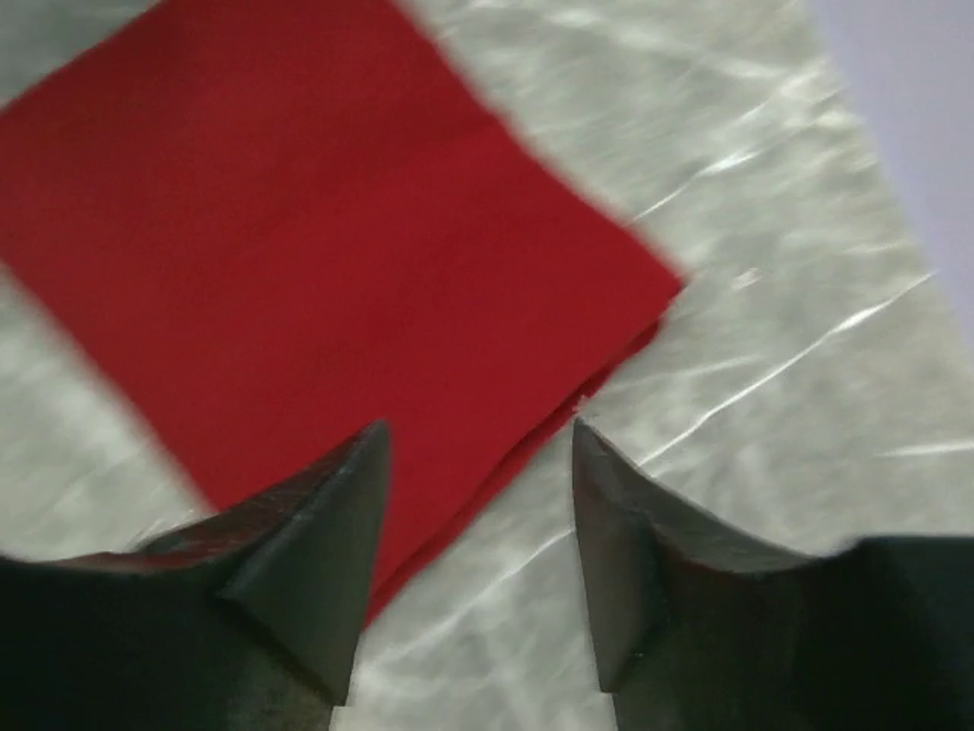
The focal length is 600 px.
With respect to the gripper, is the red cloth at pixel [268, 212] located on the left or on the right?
Left
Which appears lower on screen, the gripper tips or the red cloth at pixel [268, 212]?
The gripper tips
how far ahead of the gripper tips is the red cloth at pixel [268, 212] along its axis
5.4 inches
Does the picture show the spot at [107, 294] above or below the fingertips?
Above
